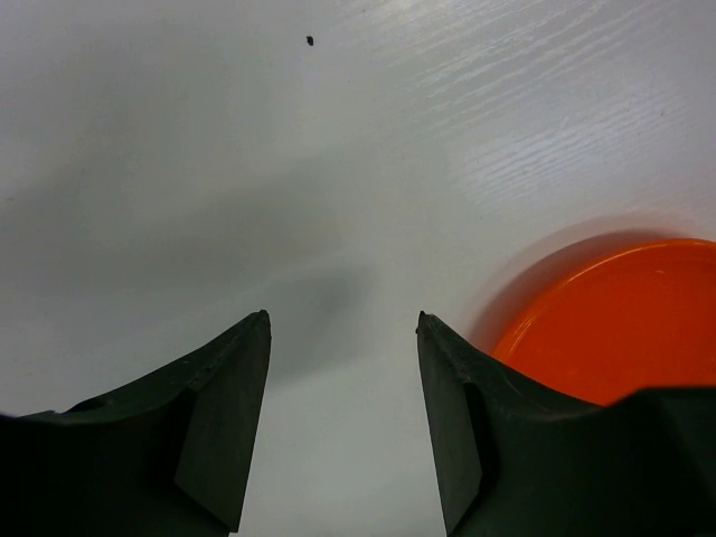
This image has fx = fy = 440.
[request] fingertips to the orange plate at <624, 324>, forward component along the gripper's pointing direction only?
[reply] 36 mm.
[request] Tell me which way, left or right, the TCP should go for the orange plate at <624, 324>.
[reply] Right.
